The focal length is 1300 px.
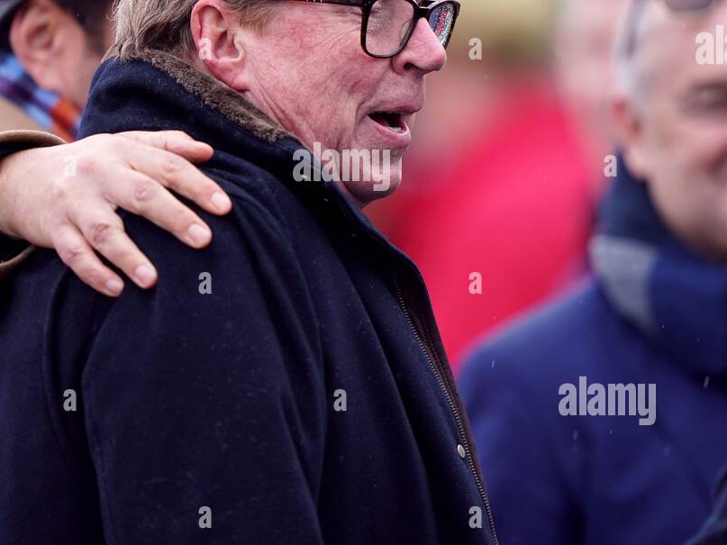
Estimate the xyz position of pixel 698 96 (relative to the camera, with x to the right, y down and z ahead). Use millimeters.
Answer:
(844, -442, 3275)

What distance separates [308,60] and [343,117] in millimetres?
97

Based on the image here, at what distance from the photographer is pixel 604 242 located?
11.0 feet

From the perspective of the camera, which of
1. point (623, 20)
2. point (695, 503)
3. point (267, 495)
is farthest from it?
point (623, 20)

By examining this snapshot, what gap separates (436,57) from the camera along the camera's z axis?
1.87 metres

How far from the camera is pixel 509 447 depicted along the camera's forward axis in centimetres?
313

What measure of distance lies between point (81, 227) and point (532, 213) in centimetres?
258

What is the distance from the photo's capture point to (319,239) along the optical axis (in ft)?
5.50

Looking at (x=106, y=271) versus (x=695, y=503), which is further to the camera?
(x=695, y=503)

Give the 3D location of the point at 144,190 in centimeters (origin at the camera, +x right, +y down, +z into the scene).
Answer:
(-26, -10, 153)

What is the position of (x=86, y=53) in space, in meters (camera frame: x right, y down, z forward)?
(-0.56, -0.44, 2.61)

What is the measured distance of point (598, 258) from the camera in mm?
3347

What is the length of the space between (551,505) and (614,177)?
2.96 feet

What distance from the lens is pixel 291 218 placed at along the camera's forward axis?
1.64m

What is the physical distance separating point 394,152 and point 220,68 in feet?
0.94

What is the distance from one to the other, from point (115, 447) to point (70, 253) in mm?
240

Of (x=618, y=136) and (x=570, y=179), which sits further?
(x=570, y=179)

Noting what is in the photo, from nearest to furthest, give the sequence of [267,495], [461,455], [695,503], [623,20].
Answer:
[267,495] → [461,455] → [695,503] → [623,20]

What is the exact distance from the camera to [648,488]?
3.03 m

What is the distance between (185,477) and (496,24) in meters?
3.21

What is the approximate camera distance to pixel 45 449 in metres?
1.54

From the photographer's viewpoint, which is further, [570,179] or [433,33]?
[570,179]

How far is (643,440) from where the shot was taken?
3049 millimetres
